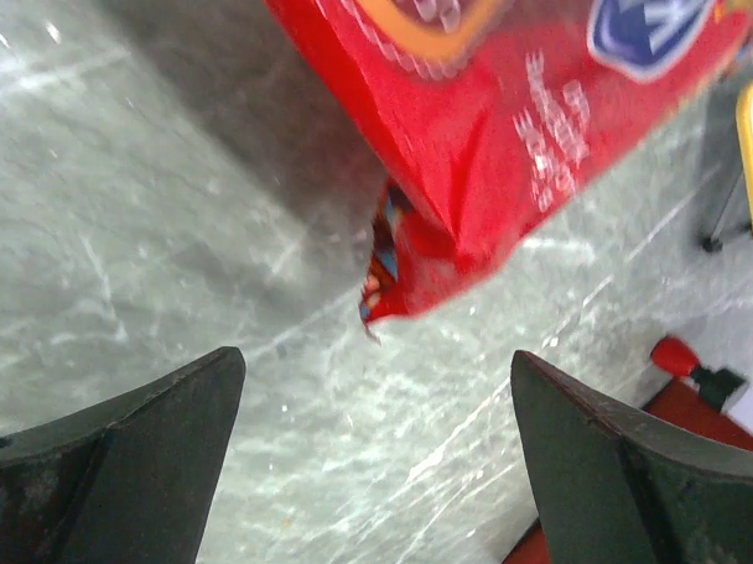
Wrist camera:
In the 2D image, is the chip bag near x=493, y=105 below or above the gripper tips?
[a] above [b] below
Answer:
a
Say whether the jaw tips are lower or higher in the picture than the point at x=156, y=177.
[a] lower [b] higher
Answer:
a
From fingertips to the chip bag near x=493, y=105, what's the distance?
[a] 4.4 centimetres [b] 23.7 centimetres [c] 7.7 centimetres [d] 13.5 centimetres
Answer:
c
